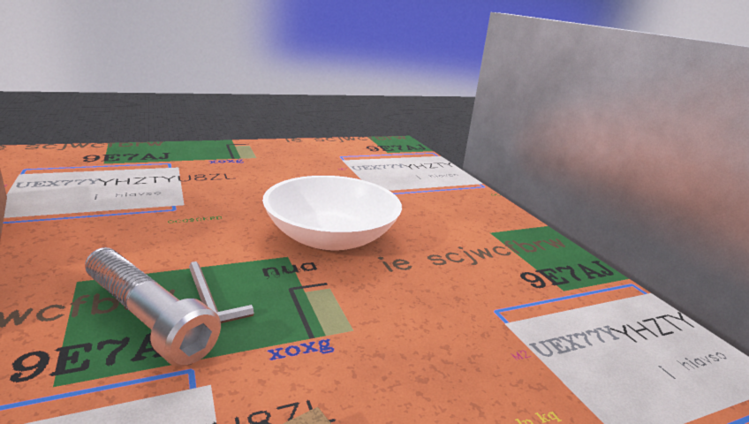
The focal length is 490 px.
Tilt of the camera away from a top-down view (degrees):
65
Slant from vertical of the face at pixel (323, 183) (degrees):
24
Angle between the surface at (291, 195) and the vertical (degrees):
32
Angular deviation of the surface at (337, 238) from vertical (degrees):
26
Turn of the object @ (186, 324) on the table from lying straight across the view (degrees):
39
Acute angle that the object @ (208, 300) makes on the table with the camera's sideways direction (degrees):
61
